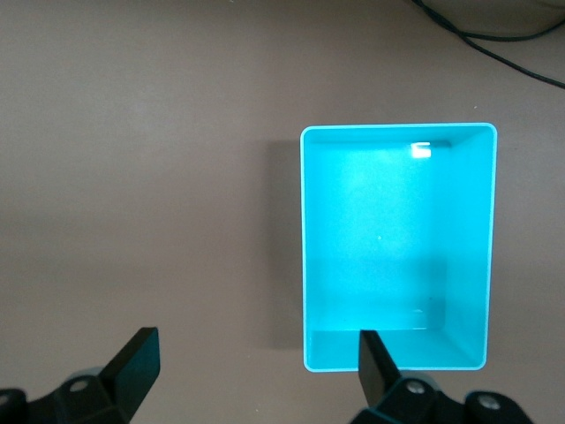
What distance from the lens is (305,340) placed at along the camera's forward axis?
1.475 ft

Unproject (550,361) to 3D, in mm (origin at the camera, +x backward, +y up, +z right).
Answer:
(-547, -239, 429)

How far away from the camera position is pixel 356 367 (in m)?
0.448

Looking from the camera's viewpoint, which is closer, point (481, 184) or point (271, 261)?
point (481, 184)

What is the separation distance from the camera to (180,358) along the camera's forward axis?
1.849ft

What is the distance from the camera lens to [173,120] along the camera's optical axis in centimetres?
52.1

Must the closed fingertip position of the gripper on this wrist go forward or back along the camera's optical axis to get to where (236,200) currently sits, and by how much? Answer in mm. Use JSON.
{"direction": "forward", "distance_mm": 369}

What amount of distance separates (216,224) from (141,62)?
0.271 m

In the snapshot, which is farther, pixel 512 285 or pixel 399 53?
pixel 512 285

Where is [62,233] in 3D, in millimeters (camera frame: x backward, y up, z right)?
(-545, -33, -358)

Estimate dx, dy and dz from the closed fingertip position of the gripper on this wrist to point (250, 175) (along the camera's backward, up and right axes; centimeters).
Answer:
(-36.4, 11.8, -4.2)

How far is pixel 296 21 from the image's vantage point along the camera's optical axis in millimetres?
502

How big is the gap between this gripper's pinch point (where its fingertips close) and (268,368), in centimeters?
44.4

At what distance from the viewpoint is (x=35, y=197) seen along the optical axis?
1.770ft

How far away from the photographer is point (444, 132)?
453mm

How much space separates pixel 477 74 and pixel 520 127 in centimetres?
10.4

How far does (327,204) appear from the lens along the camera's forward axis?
528 mm

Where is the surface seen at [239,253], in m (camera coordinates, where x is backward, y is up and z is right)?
(-0.541, -0.063, -0.071)

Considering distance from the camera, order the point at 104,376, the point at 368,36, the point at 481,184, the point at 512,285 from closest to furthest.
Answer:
1. the point at 104,376
2. the point at 481,184
3. the point at 368,36
4. the point at 512,285

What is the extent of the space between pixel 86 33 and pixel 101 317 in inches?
17.58

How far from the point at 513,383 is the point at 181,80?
0.715 metres

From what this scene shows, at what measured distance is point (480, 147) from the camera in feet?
1.440

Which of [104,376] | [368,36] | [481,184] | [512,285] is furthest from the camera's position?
[512,285]

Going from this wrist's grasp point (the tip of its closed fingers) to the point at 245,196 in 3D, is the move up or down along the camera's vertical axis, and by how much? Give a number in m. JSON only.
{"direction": "up", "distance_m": 0.086}

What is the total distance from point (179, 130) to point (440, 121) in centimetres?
39.7

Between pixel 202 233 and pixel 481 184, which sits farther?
pixel 202 233

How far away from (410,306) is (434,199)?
174 mm
